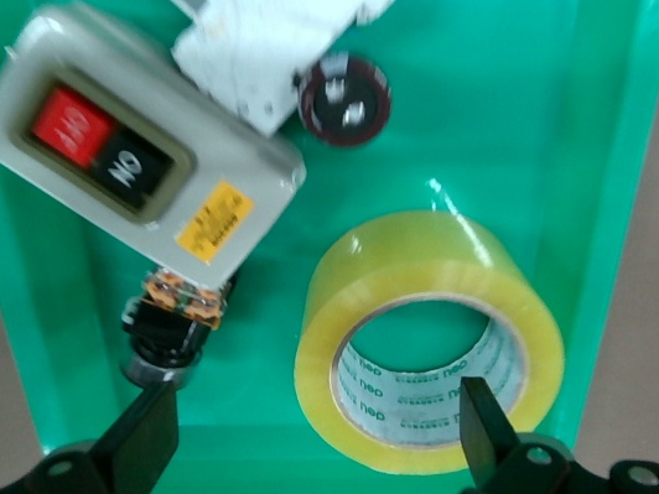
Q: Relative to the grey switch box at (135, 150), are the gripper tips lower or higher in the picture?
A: Lower
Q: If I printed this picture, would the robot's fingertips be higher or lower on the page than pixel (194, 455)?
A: Higher
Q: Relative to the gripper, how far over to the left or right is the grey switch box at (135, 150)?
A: Left: 6.0 cm
